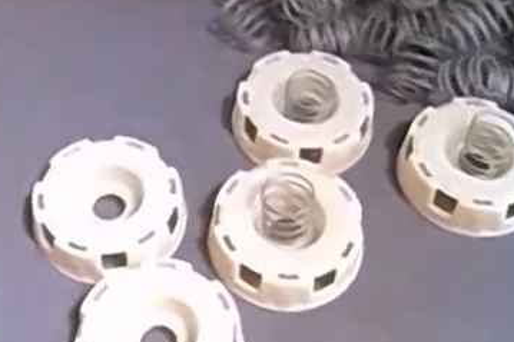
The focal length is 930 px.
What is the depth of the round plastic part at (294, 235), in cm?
41.0
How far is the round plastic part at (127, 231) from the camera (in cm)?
41.6
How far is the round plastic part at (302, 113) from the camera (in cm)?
45.3
